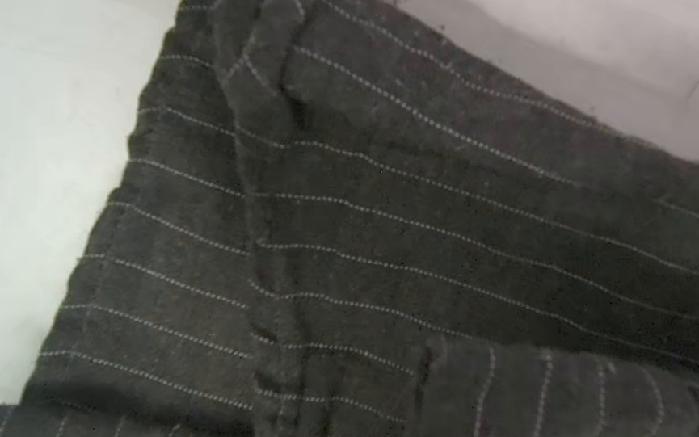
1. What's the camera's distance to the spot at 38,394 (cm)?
13.9 cm
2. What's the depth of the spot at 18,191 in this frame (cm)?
14.2 cm
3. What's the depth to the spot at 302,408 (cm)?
13.2 cm
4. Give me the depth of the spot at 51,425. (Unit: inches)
5.3 in
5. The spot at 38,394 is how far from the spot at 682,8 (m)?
0.173 m
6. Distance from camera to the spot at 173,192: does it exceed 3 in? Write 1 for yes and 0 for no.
1
